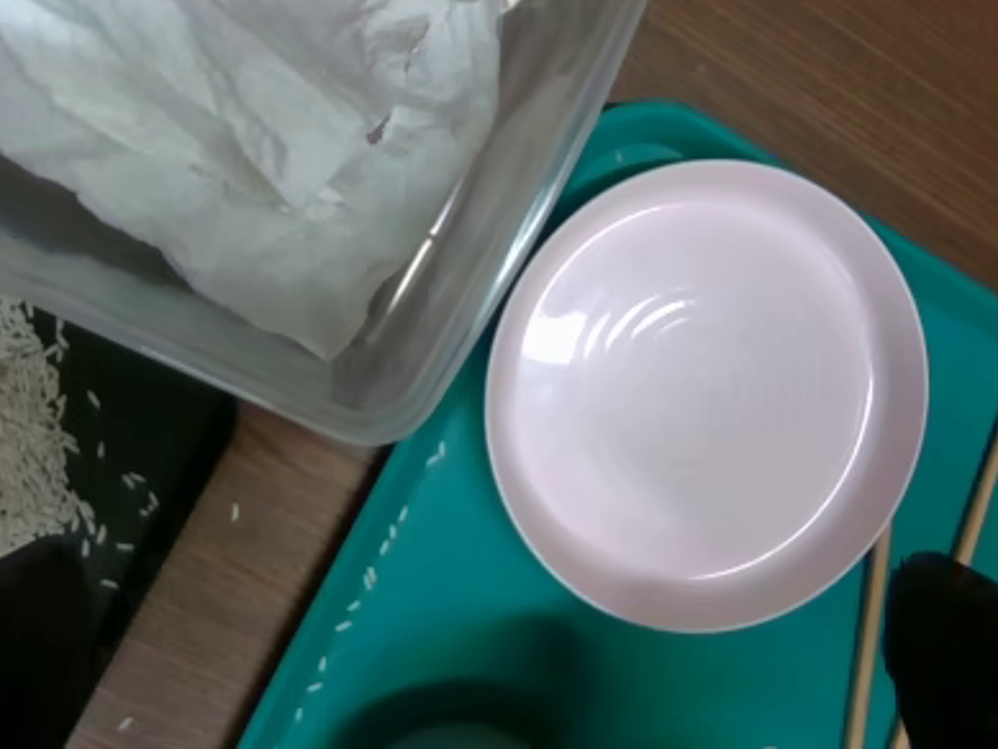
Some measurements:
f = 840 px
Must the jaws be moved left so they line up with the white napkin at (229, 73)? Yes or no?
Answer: Yes.
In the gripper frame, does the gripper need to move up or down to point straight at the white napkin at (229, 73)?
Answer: Up.
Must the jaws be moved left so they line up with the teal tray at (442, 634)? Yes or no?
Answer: Yes.
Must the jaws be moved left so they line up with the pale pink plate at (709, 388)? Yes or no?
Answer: No.
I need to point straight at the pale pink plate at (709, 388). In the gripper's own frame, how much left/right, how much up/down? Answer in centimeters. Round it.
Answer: 9 cm right, 12 cm down.
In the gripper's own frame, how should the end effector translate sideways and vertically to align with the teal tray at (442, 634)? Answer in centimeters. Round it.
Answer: 2 cm left, 20 cm down.
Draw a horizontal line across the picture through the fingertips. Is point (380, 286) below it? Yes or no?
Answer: No.
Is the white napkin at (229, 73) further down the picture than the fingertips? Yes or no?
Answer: No.
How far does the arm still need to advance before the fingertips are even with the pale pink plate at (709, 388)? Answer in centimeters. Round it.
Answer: 22 cm.
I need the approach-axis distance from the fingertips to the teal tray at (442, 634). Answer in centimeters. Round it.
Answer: 17 cm.
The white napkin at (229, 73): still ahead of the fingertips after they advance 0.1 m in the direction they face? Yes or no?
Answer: Yes.
